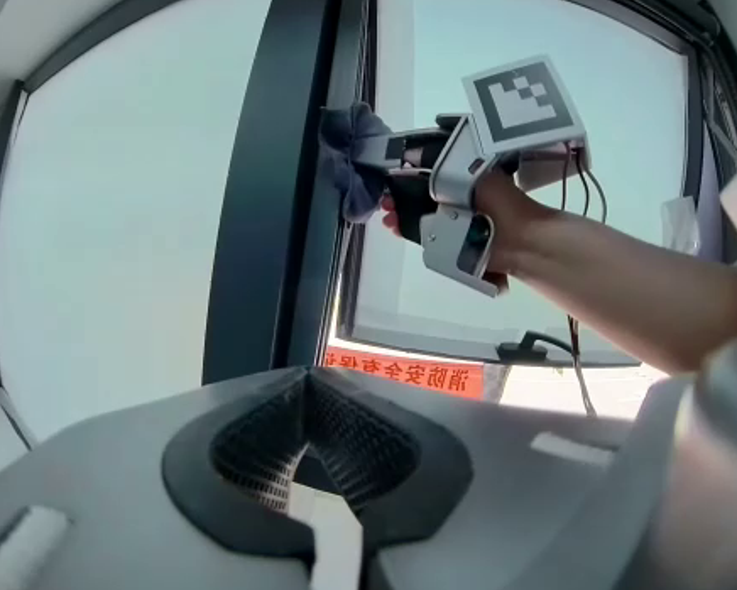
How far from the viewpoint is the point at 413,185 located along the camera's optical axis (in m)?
0.227

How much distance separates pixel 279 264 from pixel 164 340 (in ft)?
1.767

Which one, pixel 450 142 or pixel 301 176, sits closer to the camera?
pixel 450 142

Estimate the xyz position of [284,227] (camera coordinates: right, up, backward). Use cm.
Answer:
(-7.2, 5.9, -20.9)

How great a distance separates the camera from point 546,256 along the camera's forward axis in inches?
7.01

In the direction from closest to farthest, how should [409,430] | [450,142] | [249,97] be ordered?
[409,430], [450,142], [249,97]

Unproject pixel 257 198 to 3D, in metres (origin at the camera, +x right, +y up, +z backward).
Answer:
(-0.100, 0.087, -0.206)

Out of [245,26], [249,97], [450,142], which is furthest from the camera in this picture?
[245,26]

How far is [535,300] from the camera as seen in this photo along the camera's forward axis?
53.2 cm

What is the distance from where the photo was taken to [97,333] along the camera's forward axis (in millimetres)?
545

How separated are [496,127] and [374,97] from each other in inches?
13.63

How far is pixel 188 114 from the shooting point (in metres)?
0.364

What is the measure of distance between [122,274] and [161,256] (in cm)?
17.8

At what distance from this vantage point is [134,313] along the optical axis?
19.88 inches

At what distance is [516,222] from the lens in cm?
17.7

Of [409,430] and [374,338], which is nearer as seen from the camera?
[409,430]

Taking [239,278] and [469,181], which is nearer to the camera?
[469,181]

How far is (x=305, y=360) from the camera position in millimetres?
245

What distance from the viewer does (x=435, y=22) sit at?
318 millimetres

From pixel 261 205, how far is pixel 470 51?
0.489 meters

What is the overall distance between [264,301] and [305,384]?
0.135 metres

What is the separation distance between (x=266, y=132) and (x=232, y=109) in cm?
30.9

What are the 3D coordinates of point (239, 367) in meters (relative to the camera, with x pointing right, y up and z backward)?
(-0.120, -0.074, -0.224)
